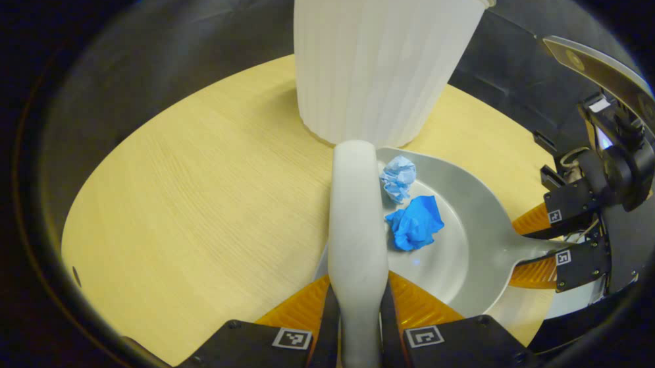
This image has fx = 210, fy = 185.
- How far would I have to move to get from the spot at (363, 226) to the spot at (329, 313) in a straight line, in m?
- around 0.063 m
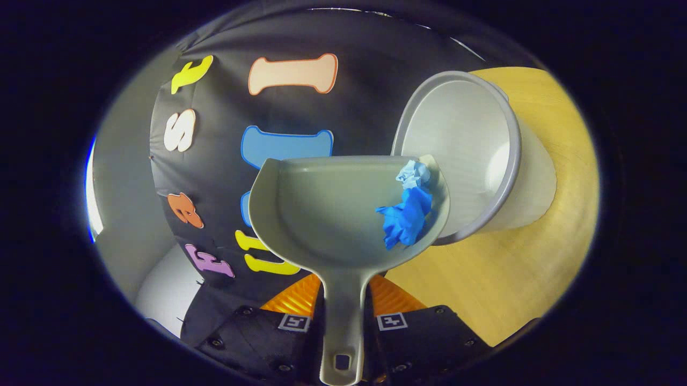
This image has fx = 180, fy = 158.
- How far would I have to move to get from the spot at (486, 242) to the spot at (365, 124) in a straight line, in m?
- around 0.447 m
